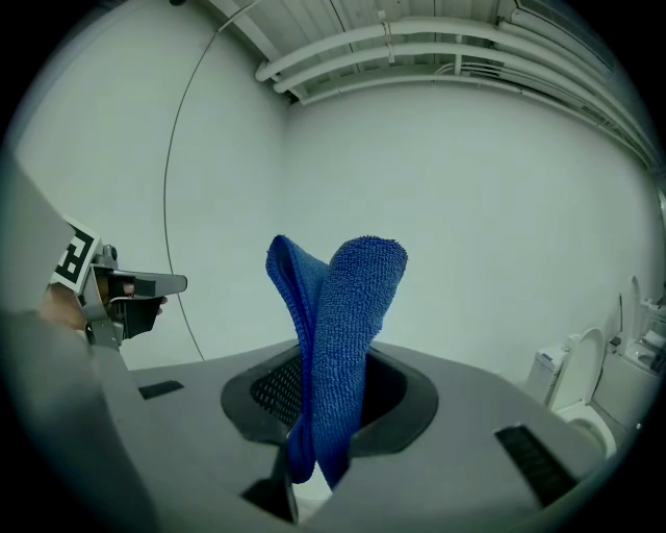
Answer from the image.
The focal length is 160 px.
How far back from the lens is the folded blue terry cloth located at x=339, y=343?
7.1 cm.
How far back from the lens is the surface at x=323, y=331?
7.5 cm.
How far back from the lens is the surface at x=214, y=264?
66.3 cm.
